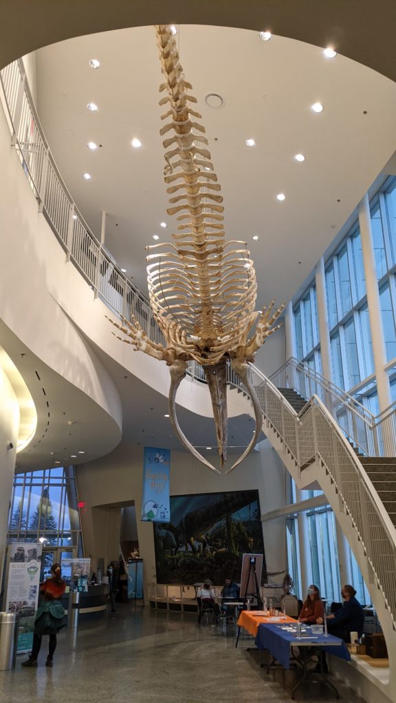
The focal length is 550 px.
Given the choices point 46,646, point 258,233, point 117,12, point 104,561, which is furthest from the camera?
point 104,561

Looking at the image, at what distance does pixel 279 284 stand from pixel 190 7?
14.9m

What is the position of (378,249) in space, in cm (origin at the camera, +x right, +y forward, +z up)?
(453, 1380, 256)

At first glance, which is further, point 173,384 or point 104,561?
point 104,561

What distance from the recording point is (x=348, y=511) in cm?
768

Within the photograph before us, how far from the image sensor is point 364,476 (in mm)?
7203

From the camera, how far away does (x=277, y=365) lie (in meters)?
20.8

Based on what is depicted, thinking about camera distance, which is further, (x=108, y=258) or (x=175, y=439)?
(x=175, y=439)

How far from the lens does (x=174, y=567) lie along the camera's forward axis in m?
20.3

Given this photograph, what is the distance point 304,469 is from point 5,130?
735 centimetres

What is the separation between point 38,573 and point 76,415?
330 cm

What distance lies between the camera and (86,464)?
76.5 ft

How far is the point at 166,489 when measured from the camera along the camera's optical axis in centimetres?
1577

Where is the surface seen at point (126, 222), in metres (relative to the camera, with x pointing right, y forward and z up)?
(-1.89, 14.61, 3.44)

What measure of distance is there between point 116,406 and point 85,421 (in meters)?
0.88

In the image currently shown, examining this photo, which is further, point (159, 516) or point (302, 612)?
point (159, 516)

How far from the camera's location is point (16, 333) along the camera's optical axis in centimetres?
723

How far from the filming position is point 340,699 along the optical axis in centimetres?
672

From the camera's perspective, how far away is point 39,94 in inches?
421

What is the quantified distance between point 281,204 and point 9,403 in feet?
25.6

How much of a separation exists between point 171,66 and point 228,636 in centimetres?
1168

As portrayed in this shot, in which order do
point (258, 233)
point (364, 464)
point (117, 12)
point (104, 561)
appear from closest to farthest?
1. point (117, 12)
2. point (364, 464)
3. point (258, 233)
4. point (104, 561)

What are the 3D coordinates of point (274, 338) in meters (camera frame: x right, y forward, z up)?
(2.95, 21.19, 0.49)
